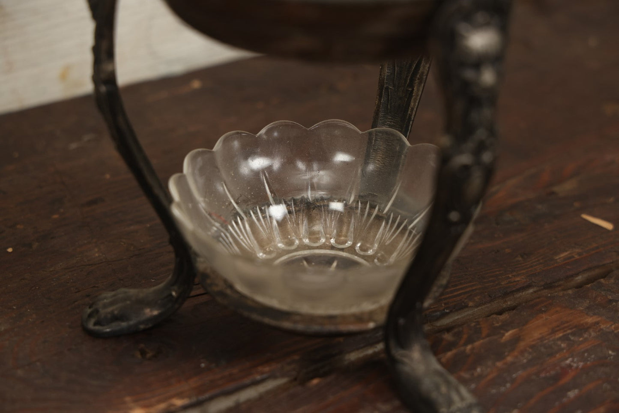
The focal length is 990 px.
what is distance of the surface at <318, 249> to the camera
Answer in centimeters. About 38.5 centimeters from the camera.
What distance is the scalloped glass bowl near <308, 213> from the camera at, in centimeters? About 39.7 centimeters.
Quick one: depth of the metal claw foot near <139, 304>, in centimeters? I'd say 35.9 centimeters.
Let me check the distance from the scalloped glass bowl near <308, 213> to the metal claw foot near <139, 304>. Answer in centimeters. Around 8.0 centimeters, point to point.
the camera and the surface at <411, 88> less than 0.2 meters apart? No
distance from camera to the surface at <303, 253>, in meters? The depth is 0.382 meters.
